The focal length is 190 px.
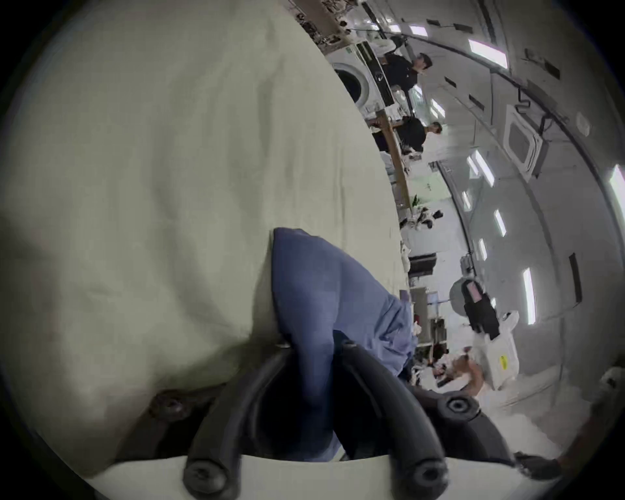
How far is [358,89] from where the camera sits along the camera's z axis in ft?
3.354

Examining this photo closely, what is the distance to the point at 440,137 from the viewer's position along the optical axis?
4760 mm

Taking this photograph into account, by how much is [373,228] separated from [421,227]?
440.5cm

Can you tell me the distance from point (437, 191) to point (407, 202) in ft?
10.754

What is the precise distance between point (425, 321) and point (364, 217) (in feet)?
13.014

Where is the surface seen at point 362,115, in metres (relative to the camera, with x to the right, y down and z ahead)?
(0.410, -1.118, 1.234)

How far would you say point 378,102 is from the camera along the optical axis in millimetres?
1087

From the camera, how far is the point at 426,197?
4.501 meters

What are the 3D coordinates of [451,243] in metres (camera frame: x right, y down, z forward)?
(4.180, -0.209, 4.579)

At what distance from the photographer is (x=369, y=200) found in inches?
14.02

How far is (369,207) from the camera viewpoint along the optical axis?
0.346 meters

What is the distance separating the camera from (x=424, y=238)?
470.6 centimetres

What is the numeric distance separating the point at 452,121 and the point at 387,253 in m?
8.115

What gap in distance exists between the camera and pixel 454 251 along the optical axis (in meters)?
4.520

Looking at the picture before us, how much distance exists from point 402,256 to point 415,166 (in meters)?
7.050

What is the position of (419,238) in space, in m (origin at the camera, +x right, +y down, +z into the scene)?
(3.038, -0.336, 4.710)

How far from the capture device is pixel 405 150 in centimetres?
372.4
